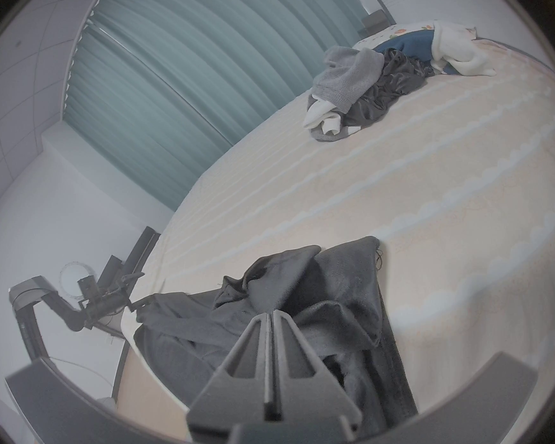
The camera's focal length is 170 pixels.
the surface at (292, 113) distance to camera = 0.710 meters.
depth offset the surface at (307, 129) relative to the surface at (316, 123) = 0.127 meters.
the surface at (292, 113) to the surface at (316, 123) dist = 0.514 meters.
lens-to-surface at (190, 310) distance = 0.247 meters.
deeper of the surface at (210, 290) and the surface at (159, 302) = The surface at (159, 302).
distance camera to the surface at (172, 111) = 1.299 meters.
